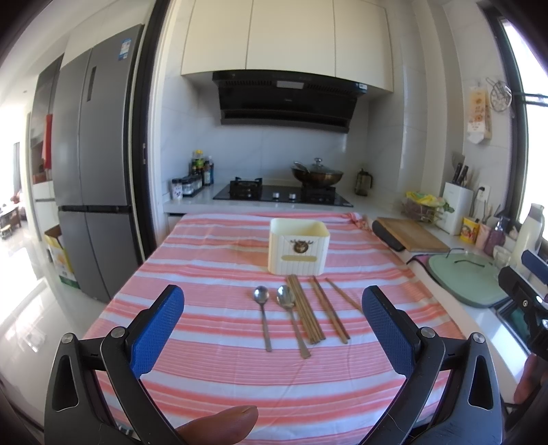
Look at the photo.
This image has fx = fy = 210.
Q: From the camera's viewpoint, is pixel (446, 236) closer in than pixel (269, 279)? (Y/N)
A: N
Q: If I'm looking through this camera, how far away is pixel (333, 210)? Round it.
A: Roughly 100 cm from the viewpoint.
Q: the depth at pixel (409, 154)? Round it.
A: The camera is 96 cm from pixel (409, 154).
Q: From where the camera stands, is pixel (380, 372) or pixel (424, 93) closer?
A: Pixel (380, 372) is nearer the lens.
Q: Say the depth of pixel (239, 227). Round it.
A: It's roughly 87 cm from the lens.
Q: Let me check the distance from pixel (380, 372) to pixel (333, 210). Round it.
A: It comes to 81 cm.
Q: What distance separates pixel (409, 154) from pixel (269, 279)? Round it.
A: About 103 cm.
Q: dist pixel (239, 227) to pixel (446, 236)? Round it.
A: About 98 cm.
